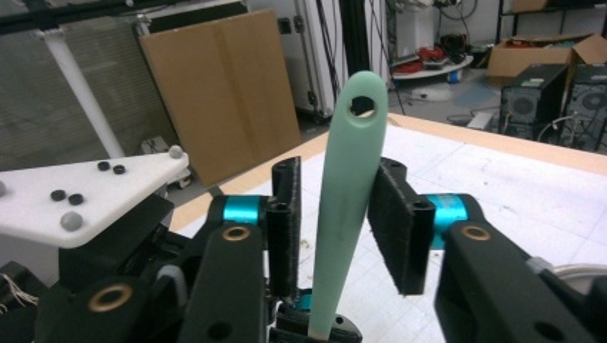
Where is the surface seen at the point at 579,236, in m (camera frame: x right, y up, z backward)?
(0.284, -0.068, -0.318)

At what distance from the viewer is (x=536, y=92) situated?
1415mm

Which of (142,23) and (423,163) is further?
(142,23)

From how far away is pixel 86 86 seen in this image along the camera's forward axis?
5.403 feet

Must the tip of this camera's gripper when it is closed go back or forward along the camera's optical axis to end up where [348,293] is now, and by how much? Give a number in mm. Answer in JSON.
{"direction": "forward", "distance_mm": 201}

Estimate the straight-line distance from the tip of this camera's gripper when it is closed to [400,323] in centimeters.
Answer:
22.3

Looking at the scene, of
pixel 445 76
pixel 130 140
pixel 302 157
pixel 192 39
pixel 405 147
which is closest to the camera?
pixel 405 147

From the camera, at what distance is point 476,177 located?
1.430 feet

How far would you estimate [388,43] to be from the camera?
9.785ft

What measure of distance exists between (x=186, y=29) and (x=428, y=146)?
1.482 m

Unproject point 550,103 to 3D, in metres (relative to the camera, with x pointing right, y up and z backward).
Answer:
(1.192, 0.326, -1.490)

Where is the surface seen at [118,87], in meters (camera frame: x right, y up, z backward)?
(-1.216, 0.545, -2.027)

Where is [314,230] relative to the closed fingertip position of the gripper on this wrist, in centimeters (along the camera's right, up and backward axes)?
(0.5, -7.2, -29.5)

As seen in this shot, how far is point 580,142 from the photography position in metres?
1.491

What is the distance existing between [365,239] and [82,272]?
0.998 feet

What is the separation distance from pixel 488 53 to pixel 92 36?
3.099m

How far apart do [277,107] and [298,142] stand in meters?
0.307

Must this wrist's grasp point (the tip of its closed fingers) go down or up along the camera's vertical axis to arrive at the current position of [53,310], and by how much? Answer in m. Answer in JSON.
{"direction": "down", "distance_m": 0.047}

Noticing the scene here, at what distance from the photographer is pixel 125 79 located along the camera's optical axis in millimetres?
2038

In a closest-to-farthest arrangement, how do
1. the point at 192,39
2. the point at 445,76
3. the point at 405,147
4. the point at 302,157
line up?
1. the point at 405,147
2. the point at 302,157
3. the point at 192,39
4. the point at 445,76

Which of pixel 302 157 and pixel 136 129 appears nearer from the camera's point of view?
pixel 302 157

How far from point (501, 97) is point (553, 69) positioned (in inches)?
12.43

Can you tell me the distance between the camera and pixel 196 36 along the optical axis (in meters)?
1.609

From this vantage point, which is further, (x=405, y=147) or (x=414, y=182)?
(x=405, y=147)

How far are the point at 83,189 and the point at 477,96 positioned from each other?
8.912ft

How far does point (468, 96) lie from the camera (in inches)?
94.62

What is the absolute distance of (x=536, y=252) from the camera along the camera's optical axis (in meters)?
0.312
